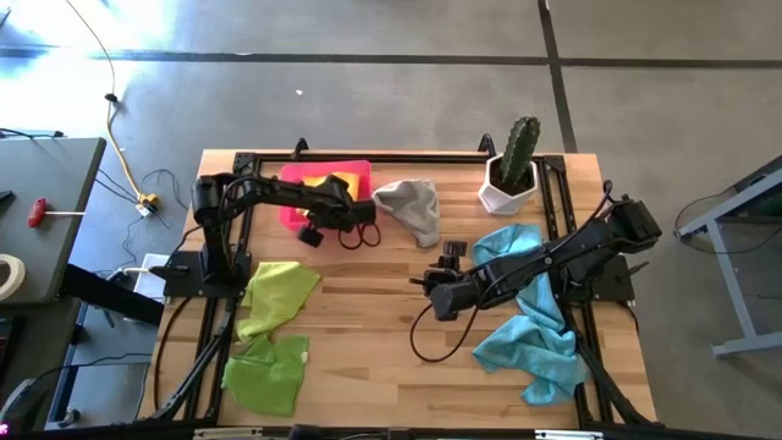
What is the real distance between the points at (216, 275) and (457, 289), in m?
0.574
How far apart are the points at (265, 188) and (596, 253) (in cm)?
68.5
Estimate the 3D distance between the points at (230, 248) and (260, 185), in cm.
27.7
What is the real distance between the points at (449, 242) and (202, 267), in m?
0.602
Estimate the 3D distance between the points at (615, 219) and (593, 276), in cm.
23.5
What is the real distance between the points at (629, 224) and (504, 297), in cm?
25.1
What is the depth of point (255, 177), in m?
0.724
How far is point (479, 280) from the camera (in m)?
0.748
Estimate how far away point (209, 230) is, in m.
0.775
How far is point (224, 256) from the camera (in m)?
0.892
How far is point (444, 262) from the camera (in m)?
0.873
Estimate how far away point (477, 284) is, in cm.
74.2
